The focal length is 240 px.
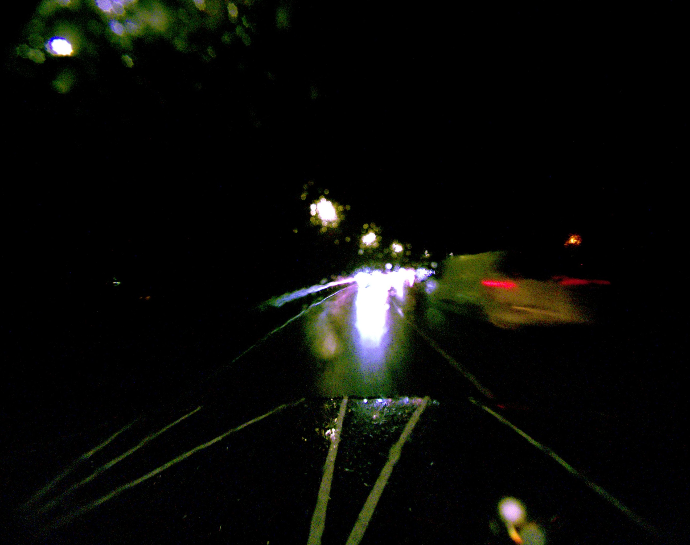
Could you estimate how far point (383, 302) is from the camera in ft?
42.3

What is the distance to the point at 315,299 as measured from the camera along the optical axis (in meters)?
15.1

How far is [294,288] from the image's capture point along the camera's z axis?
25.3m

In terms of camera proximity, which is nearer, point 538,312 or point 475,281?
point 538,312

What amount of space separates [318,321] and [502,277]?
5.79m

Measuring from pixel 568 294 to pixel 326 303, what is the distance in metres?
10.7

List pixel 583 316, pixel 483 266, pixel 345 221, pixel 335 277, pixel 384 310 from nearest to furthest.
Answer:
pixel 583 316 → pixel 483 266 → pixel 384 310 → pixel 345 221 → pixel 335 277

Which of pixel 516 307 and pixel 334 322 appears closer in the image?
pixel 516 307

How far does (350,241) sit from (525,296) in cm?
4204

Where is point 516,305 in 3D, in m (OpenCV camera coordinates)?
(2.94, 0.52, 4.20)

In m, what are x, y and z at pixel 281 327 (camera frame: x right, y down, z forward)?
(-2.02, 1.63, 7.52)

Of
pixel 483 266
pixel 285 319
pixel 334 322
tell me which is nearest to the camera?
pixel 483 266

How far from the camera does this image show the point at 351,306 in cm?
1186

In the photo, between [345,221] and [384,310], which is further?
[345,221]

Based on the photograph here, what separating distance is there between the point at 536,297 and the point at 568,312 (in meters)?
0.45

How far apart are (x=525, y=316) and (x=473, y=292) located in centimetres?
164

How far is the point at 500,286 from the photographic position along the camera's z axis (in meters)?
4.62

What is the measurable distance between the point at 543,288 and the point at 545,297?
0.50 ft

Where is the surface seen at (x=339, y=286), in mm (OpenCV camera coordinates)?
(-721, 1143, 25401)

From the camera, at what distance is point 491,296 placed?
4.94m

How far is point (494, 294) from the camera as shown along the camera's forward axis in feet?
15.8

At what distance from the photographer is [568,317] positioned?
11.9ft

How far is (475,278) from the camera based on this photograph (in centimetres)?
562
